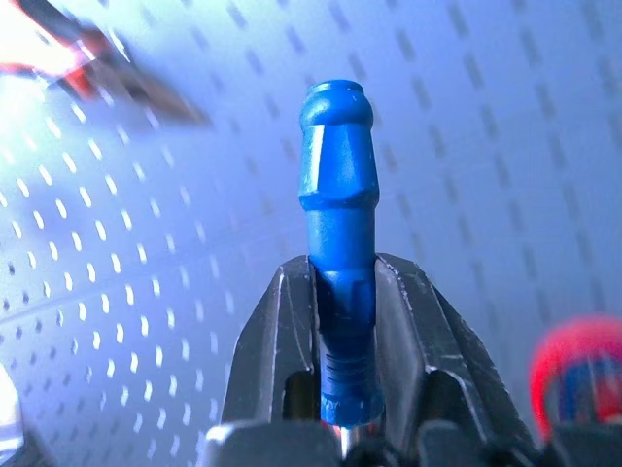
The surface at x=195, y=408 or the surface at x=457, y=334, which one's closer? Answer in a sentence.
=> Weighing the surface at x=457, y=334 against the surface at x=195, y=408 for camera distance, the nearer is the surface at x=457, y=334.
The surface at x=98, y=173 is further than the surface at x=448, y=329 by how much? Answer in a sentence.
=> With the surface at x=448, y=329 set to zero depth, the surface at x=98, y=173 sits at 0.166 m.
Based on this photo, what's the distance between the surface at x=599, y=17 and the surface at x=457, y=334? Answer in a sentence.
=> The real-world distance between the surface at x=599, y=17 and the surface at x=457, y=334 is approximately 0.169 m.
